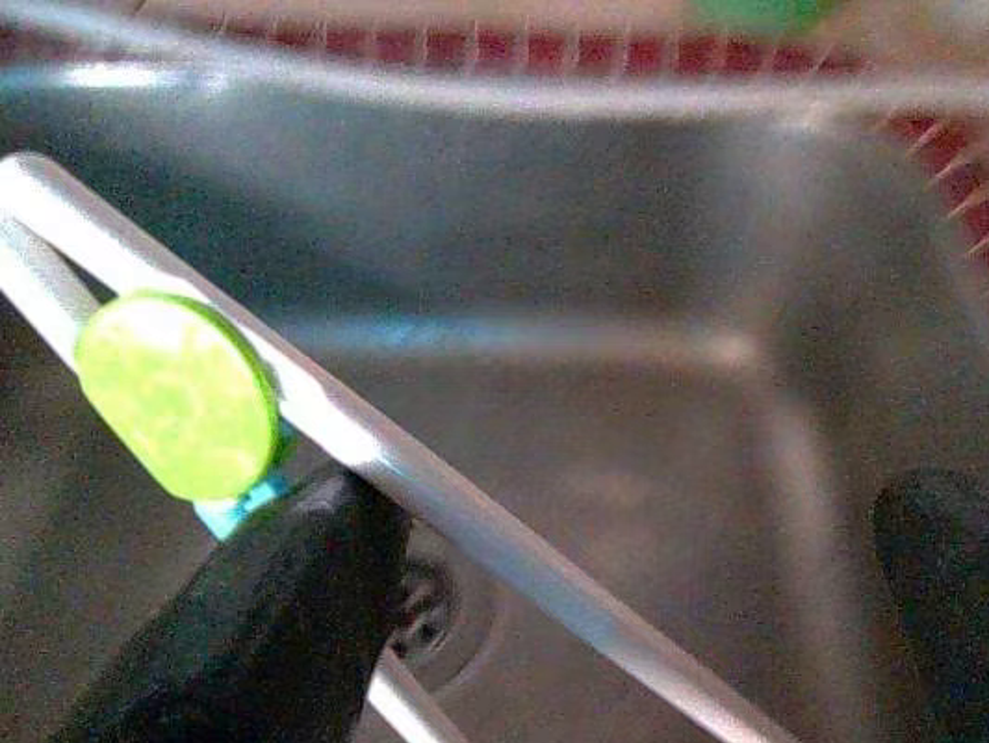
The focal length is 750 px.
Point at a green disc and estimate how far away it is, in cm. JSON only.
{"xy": [180, 394], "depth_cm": 8.1}
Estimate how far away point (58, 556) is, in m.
0.32
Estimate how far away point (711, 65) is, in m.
0.28
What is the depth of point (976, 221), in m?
0.24
